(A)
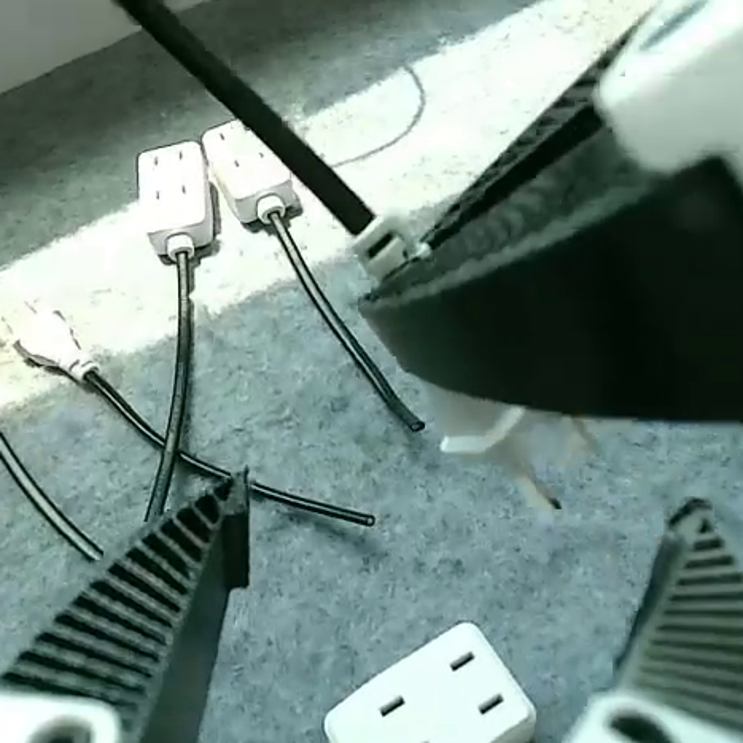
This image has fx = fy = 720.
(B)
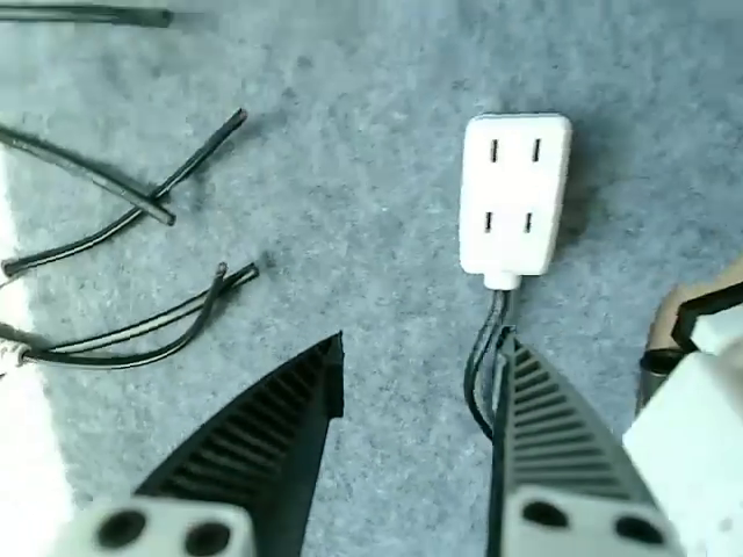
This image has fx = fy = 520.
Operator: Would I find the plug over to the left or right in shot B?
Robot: right
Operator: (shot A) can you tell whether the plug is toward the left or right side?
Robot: left
